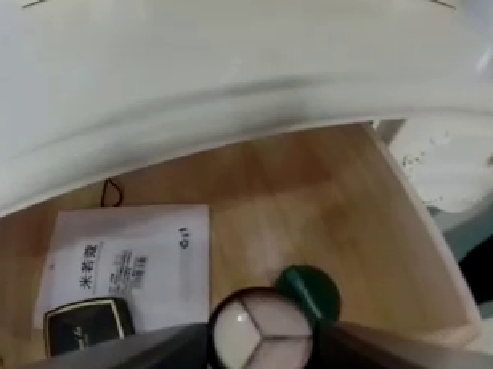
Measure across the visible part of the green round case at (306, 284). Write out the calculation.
Actual size: about 5.6 cm
Opposite edges: (286, 266), (340, 314)
Apparent size = sqrt((340 - 286)^2 + (314 - 266)^2) = 72 px
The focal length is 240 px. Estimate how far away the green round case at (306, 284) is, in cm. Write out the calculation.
Depth = focal length * actual size / apparent size = 240 * 5.6 / 72 = 18.7 cm
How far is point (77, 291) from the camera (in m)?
0.172
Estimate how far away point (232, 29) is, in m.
0.096
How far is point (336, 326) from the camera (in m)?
0.082
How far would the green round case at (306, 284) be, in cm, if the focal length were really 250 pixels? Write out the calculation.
Depth = focal length * actual size / apparent size = 250 * 5.6 / 72 = 19.4 cm
